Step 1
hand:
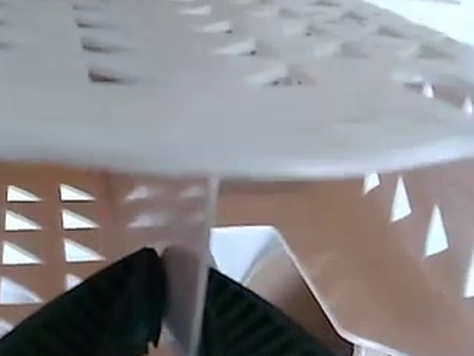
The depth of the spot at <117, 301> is 11.5 cm.
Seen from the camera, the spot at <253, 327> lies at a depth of 11.0 cm.
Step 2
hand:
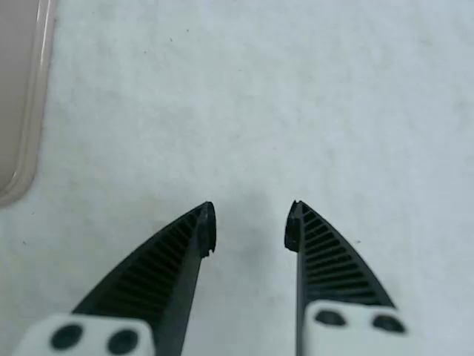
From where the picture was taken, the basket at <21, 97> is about 18.3 cm away.
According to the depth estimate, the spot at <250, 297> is 20.8 cm from the camera.
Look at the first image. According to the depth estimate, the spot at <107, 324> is 10.7 cm from the camera.
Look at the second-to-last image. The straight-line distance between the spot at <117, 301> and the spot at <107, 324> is 0.8 cm.
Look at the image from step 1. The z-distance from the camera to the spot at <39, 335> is 10.2 cm.
